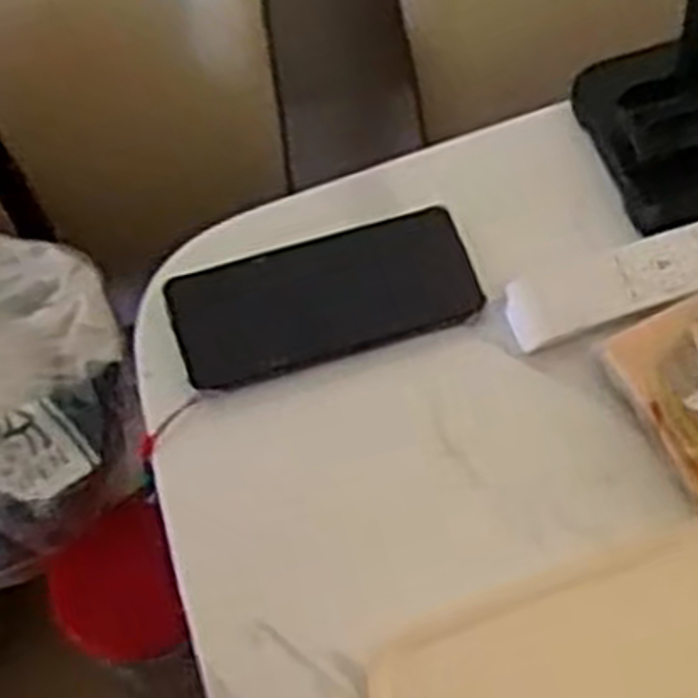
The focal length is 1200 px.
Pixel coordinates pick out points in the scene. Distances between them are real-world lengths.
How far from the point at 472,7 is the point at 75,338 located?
35.9 centimetres

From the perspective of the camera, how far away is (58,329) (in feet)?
2.23

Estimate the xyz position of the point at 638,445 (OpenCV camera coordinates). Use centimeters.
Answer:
(14.5, 4.8, 59.0)

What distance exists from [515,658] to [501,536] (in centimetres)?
6.1

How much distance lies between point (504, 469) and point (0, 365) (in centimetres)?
27.4

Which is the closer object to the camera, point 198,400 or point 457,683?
point 457,683

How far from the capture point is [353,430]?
2.028ft

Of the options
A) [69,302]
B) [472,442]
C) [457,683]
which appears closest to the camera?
[457,683]

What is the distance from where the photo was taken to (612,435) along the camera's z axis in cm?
59.8

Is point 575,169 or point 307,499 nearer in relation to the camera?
point 307,499

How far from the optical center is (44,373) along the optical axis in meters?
0.67

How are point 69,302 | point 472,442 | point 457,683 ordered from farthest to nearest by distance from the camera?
point 69,302, point 472,442, point 457,683

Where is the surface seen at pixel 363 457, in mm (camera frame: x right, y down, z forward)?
(7, 55, 611)

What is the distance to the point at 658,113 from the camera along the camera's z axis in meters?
0.67

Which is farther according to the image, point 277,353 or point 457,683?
point 277,353

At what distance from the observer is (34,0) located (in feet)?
2.52

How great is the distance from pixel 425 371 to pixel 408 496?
0.231 ft

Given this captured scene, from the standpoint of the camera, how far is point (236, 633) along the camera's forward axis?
22.11 inches

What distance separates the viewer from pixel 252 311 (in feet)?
2.13

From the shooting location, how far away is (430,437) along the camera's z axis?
612 mm

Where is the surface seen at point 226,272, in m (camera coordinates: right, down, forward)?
(-0.064, -0.040, 0.662)

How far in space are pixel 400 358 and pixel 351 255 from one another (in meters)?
0.07
